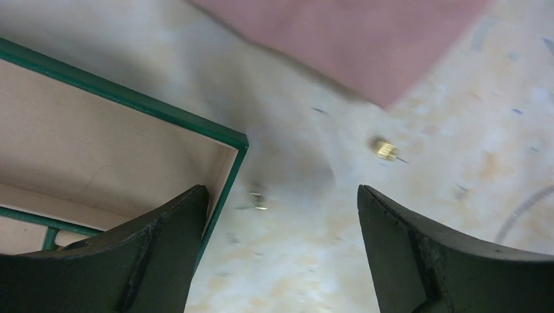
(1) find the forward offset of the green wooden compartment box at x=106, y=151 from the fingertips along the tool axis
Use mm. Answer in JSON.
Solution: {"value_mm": 10}
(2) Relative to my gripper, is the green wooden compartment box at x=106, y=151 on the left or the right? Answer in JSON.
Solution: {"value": "left"}
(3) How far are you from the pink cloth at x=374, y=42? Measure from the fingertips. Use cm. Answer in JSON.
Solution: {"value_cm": 8.7}
